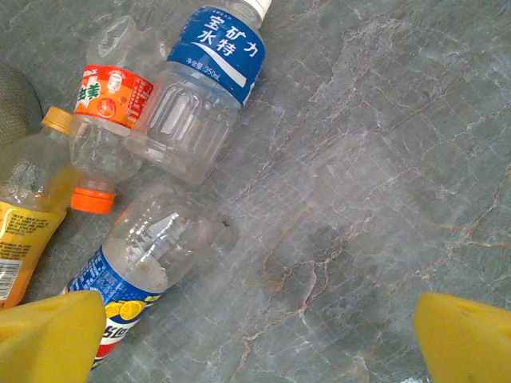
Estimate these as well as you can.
<question>To crop away whatever lies beyond the yellow bottle at x=37, y=175, on the side opposite the blue-labelled bottle at x=206, y=83, which edge of the image would you trim, right or left?</question>
<answer>Left</answer>
<question>From the camera's view, which side of the blue-labelled bottle at x=206, y=83 should you push, left or right, to slide it toward the yellow bottle at x=37, y=175?</question>
<answer>Right</answer>
